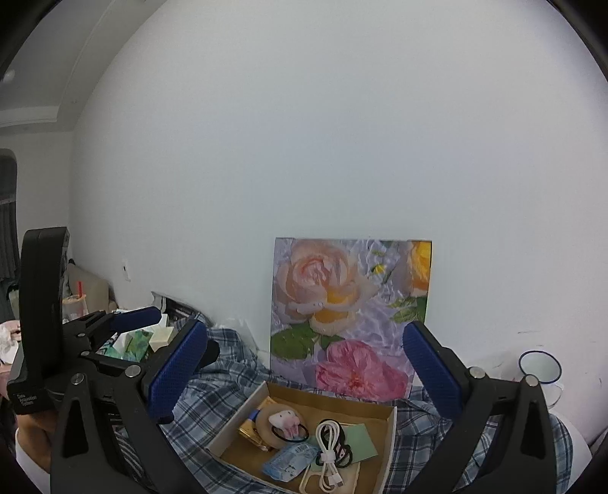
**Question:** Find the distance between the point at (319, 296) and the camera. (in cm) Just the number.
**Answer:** 42

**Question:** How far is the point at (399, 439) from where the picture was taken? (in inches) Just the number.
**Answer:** 10

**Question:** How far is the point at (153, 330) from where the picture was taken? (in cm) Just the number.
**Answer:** 48

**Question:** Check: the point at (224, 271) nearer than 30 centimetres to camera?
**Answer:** no

